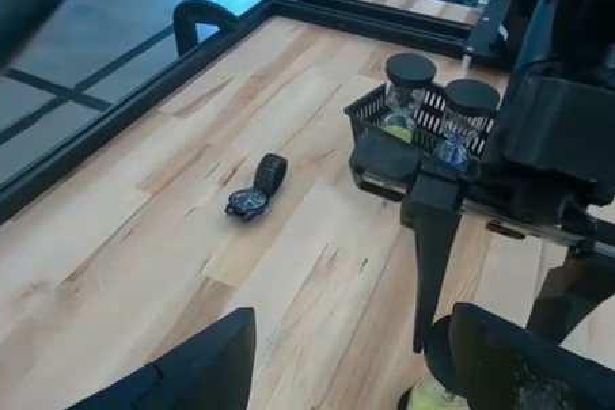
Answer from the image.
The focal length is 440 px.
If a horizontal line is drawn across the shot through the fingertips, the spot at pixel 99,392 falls below it.
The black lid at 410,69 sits 15 inches from the camera.
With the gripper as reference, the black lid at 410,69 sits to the right.
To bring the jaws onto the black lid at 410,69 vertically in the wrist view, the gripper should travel 3 inches up.
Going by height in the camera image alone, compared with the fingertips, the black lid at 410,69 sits higher.
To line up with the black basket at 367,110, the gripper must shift right.
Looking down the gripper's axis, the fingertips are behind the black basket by 15 inches.
